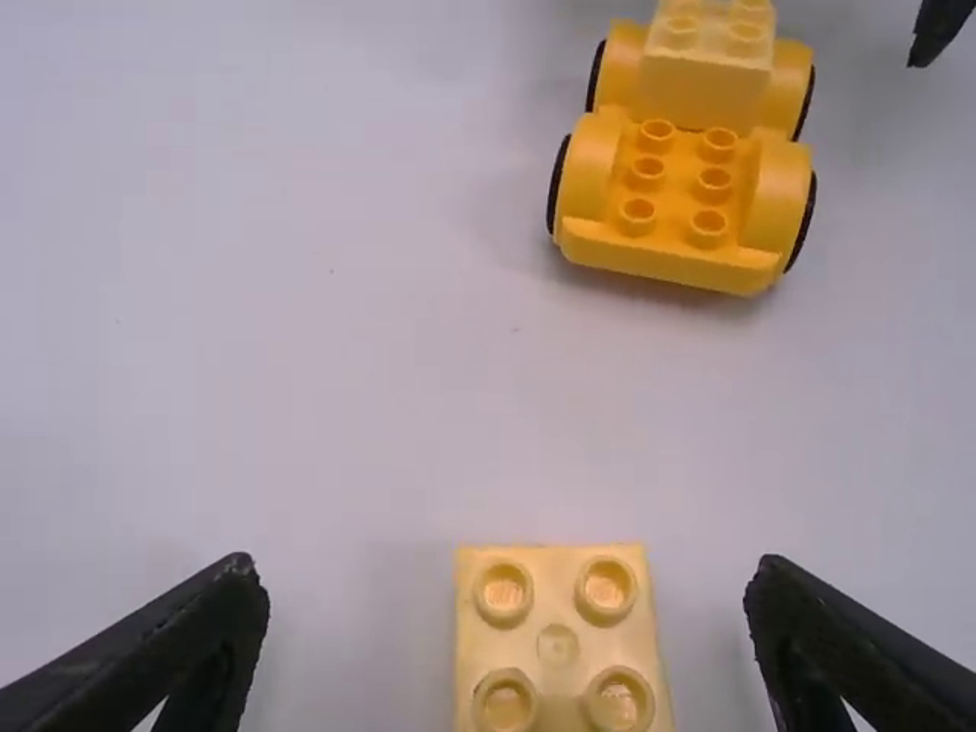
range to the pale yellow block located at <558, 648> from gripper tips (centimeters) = 1.2
